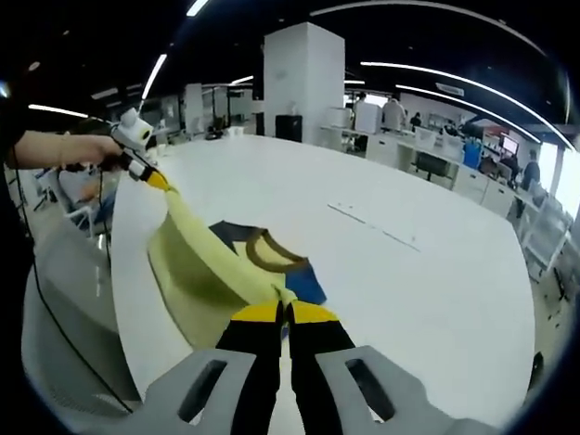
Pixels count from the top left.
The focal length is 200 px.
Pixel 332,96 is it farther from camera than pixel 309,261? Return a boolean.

True

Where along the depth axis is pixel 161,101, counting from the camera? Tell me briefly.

In this image, the depth of pixel 161,101 is roughly 422.6 cm.

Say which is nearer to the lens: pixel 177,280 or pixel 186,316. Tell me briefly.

Between pixel 177,280 and pixel 186,316, the one more in the foreground is pixel 186,316.

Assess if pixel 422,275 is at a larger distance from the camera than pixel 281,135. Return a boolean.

False

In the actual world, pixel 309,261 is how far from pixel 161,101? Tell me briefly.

The straight-line distance between pixel 309,261 and pixel 161,101 is 658.8 cm.

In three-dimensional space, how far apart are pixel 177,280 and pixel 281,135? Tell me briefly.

Measured in 3D, the distance from pixel 177,280 to pixel 281,135 is 289.8 cm.

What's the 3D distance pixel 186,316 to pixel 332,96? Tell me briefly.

The distance of pixel 186,316 from pixel 332,96 is about 346.7 cm.

